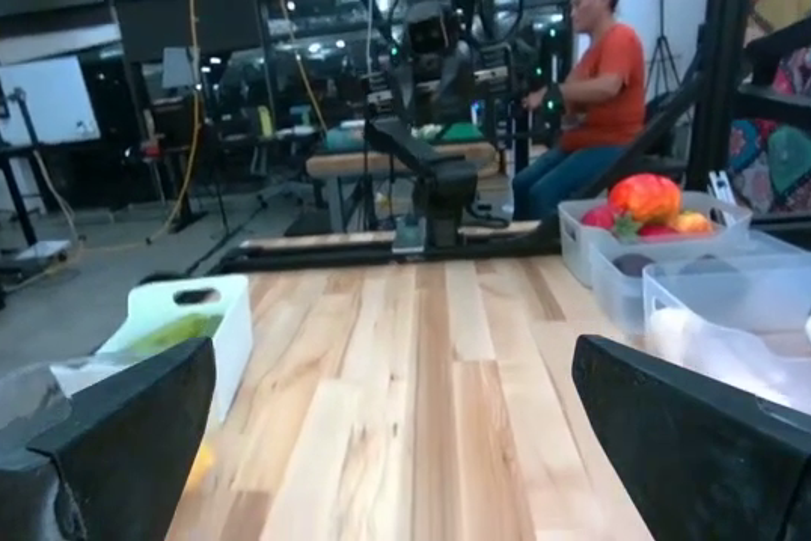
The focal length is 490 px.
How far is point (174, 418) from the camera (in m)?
0.088
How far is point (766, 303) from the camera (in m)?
0.469
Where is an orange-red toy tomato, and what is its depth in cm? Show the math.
Pixel: (644, 195)
Edges: (639, 222), (651, 174)
Size in the image = √((651 − 639)² + (222 − 174)²) = 49 px
Actual size ≈ 6.4 cm
Depth = focal length × actual size ÷ size in the image = 490 × 6.4 ÷ 49 = 64.0 cm
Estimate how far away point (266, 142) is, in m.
3.772
